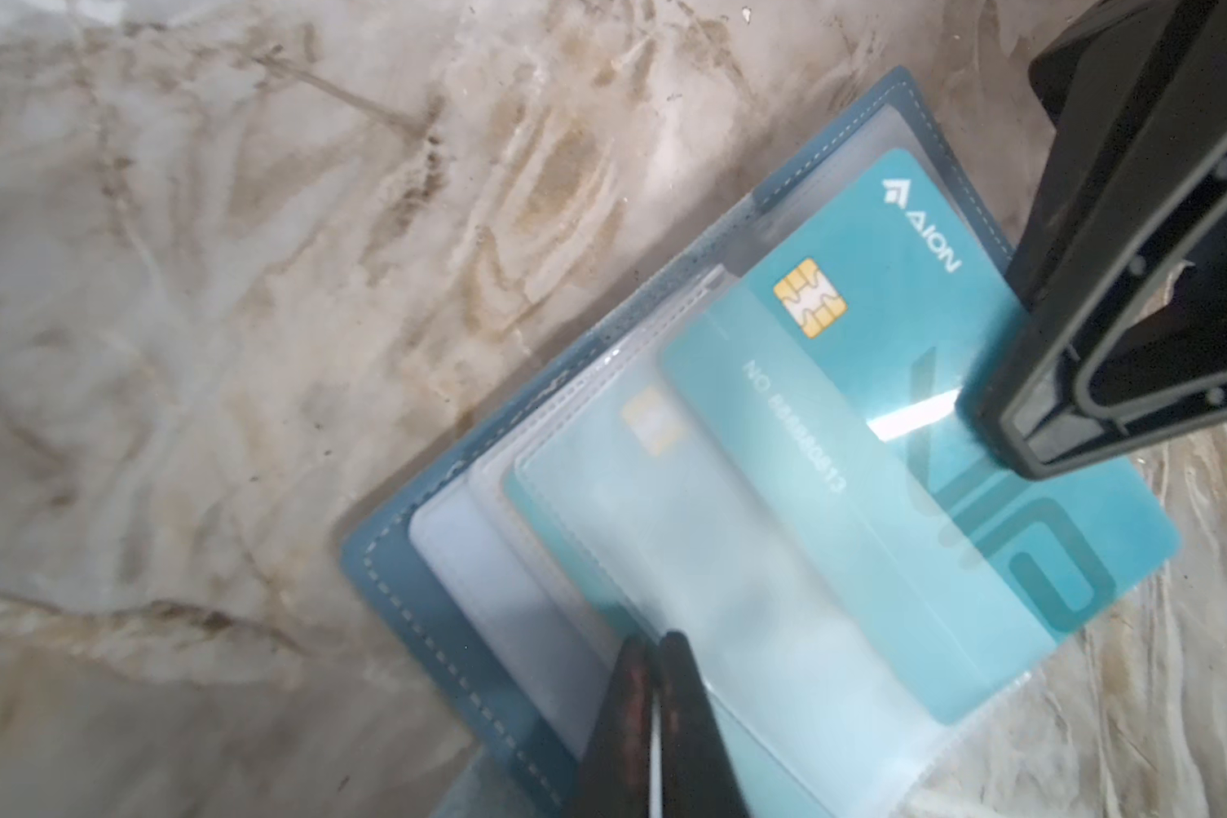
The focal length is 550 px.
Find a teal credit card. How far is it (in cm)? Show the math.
Position in the image: (829, 359)
Edges: (774, 249), (1071, 631)
Size in the image = sqrt((1071 - 774)^2 + (631 - 249)^2) = 484 px
True size ≈ 8.1 cm
Distance from the camera = focal length * true size / size in the image = 550 * 8.1 / 484 = 9.2 cm
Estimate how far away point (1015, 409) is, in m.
0.091
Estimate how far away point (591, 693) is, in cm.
9.5
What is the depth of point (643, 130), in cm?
13.2
